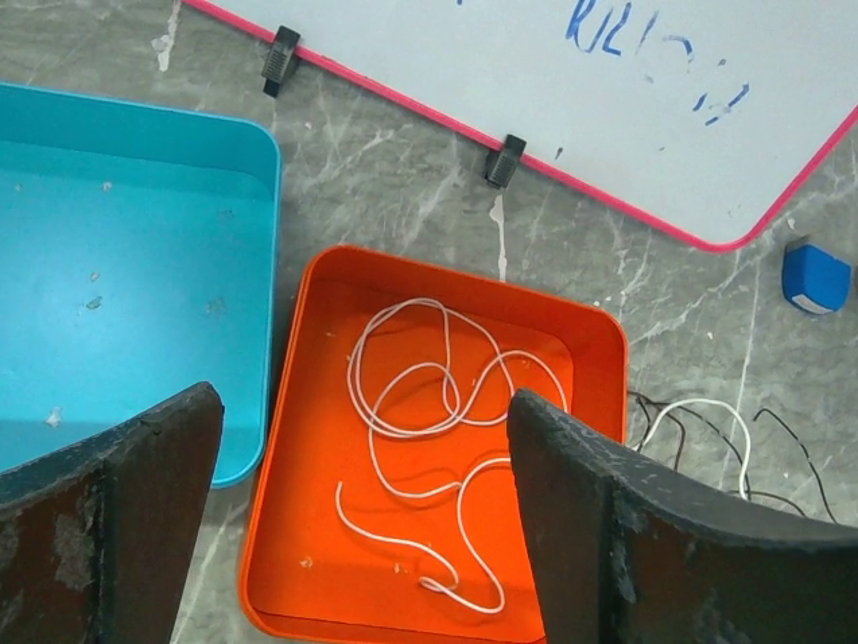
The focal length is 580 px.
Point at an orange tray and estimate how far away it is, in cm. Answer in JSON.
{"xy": [330, 589], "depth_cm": 30.3}
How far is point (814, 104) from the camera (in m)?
0.333
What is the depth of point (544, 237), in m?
0.398
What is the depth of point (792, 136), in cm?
34.3
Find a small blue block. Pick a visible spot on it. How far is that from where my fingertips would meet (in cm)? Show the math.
Where the fingertips would meet: at (362, 395), depth ≈ 14.9 cm
Small blue block: at (814, 272), depth ≈ 42.9 cm
Forward = object depth − fingertip depth = 42.9 − 14.9 = 28.0 cm
Right of the fingertips ≈ 32.6 cm
Down from the fingertips ≈ -5.8 cm
Straight-line distance = √(forward² + right² + down²) = √(28.0² + 32.6² + (-5.8)²) = 43.4 cm
